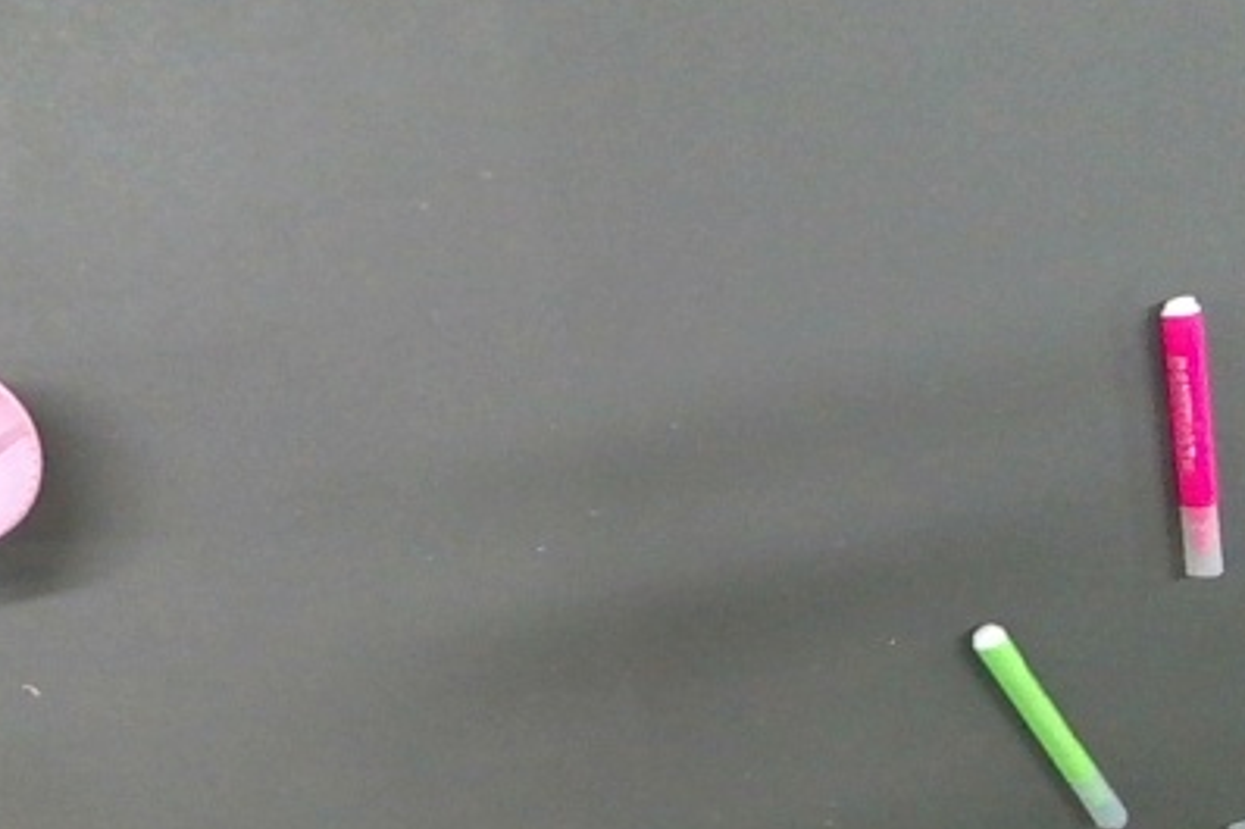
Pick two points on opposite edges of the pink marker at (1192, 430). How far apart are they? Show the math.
True size ≈ 13.6 cm
Edges: (1179, 298), (1208, 578)
Size in the image = √((1208 - 1179)² + (578 - 298)²) = 281 px
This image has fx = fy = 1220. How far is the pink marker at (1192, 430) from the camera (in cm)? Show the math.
Depth = focal length × true size / size in the image = 1220 × 13.6 / 281 = 59.0 cm
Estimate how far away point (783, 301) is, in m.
0.527
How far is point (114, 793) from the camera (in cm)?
57.1
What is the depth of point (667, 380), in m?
0.533
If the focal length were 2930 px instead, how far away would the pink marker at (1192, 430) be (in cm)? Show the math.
Depth = focal length × true size / size in the image = 2930 × 13.6 / 281 = 141.8 cm
